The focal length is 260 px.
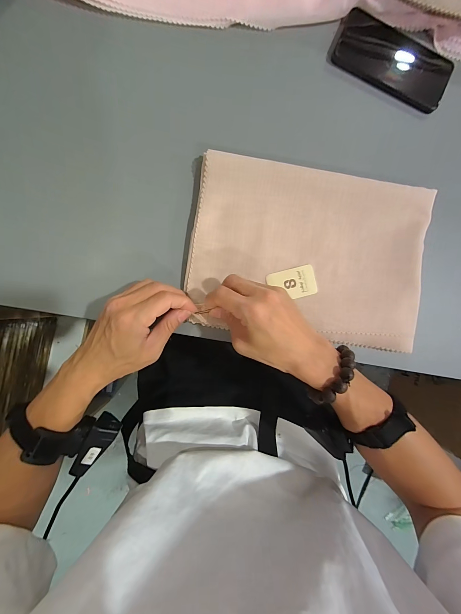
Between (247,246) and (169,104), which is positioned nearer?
(247,246)

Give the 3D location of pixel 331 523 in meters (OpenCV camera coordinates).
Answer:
(0.104, 0.222, 0.267)

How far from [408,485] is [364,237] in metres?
0.295

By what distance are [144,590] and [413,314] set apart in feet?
1.348

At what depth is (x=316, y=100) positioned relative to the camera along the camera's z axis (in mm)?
371

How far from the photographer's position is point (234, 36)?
35.0 cm

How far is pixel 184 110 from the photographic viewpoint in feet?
1.288

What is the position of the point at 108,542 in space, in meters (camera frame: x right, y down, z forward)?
(-0.107, 0.207, 0.228)

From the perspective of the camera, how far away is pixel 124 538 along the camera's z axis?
0.236 meters

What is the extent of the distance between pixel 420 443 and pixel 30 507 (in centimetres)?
42.3

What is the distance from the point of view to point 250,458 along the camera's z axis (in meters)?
0.358

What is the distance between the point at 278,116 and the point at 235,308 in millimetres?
320

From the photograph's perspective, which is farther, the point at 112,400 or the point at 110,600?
the point at 112,400

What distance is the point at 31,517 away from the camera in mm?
283

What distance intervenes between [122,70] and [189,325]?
1.185ft

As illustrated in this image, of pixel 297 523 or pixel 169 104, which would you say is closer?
pixel 297 523

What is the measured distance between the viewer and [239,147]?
42.0 cm

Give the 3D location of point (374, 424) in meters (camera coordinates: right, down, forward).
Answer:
(0.152, 0.124, 0.275)

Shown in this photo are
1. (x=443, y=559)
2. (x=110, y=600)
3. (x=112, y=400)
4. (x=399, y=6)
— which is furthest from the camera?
(x=112, y=400)

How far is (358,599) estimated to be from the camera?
20.1 centimetres

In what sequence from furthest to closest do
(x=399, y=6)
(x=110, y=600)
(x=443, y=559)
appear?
1. (x=399, y=6)
2. (x=443, y=559)
3. (x=110, y=600)

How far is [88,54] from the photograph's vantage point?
13.51 inches

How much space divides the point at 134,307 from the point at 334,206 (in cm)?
27.7
